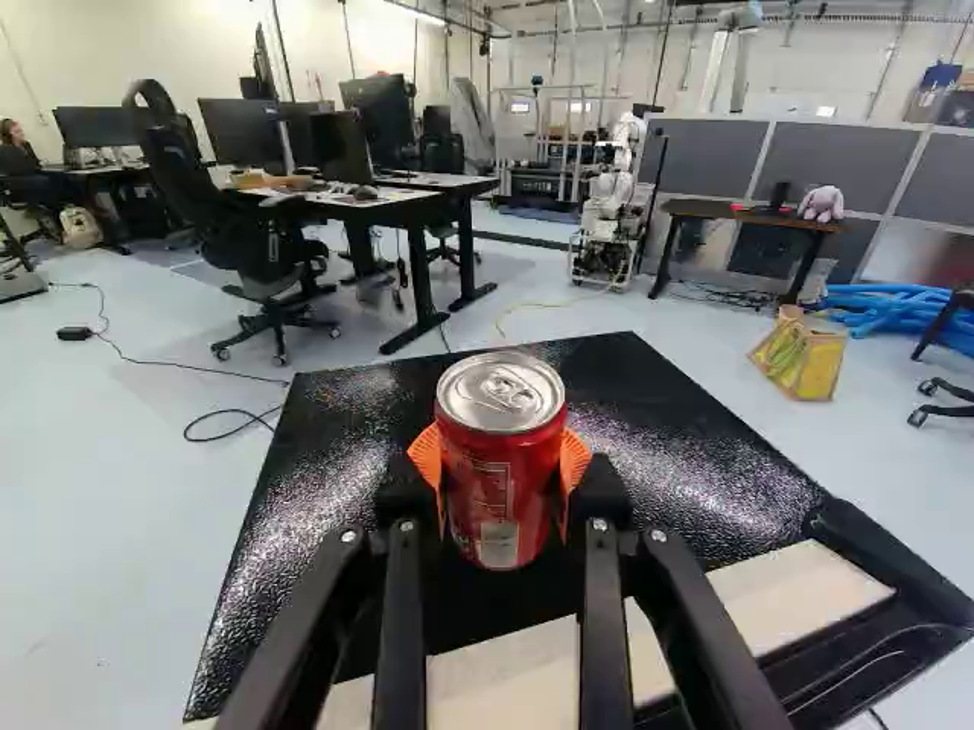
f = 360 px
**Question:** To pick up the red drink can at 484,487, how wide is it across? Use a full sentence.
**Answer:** The breadth of the red drink can at 484,487 is about 5.0 centimeters.

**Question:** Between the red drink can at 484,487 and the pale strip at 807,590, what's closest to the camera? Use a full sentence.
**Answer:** For the red drink can at 484,487 versus the pale strip at 807,590, closer to the camera is the red drink can.

